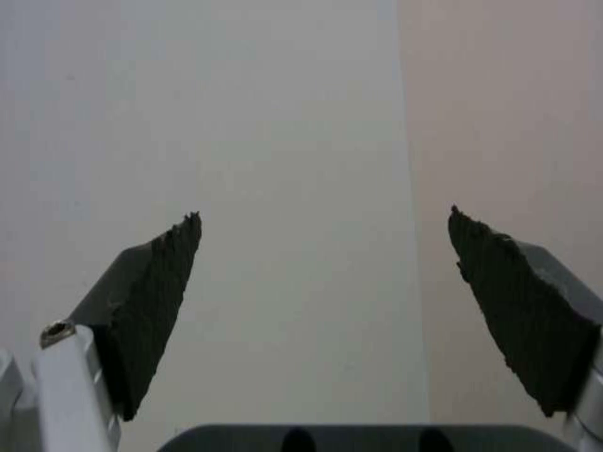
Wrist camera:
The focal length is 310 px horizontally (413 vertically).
<question>How far away does point (103,82) sit from the point where this was shot?
[A] 308.9cm
[B] 597.5cm
[C] 159.7cm
[D] 82.6cm</question>
<answer>[D]</answer>
<question>How far away does point (30,146) sit from the point where this was shot?
[A] 78.8cm
[B] 133.0cm
[C] 27.7cm
[D] 46.7cm</question>
<answer>[A]</answer>
<question>How far away does point (402,258) sit from the point where this was shot?
[A] 127.7cm
[B] 88.1cm</question>
<answer>[B]</answer>
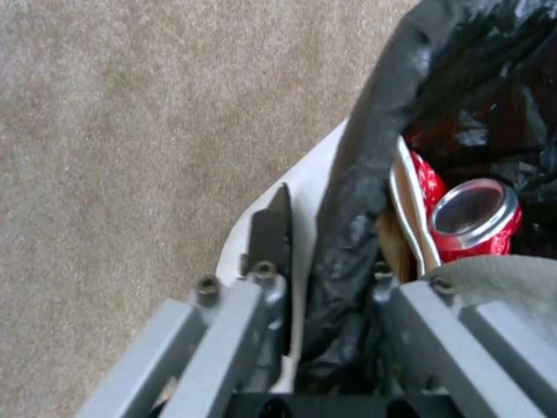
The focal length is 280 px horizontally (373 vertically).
<question>How far away does point (51,150) sit from the point where this was shot?
[A] 9.2cm
[B] 5.4cm
[C] 26.3cm
[D] 15.5cm</question>
<answer>[C]</answer>
<question>How far away does point (332,116) sit from the point where this was shot?
[A] 11.6cm
[B] 21.3cm
[C] 39.1cm</question>
<answer>[C]</answer>
<question>How far away does point (232,104) sit from the point where this was shot?
[A] 33.6cm
[B] 50.9cm</question>
<answer>[A]</answer>
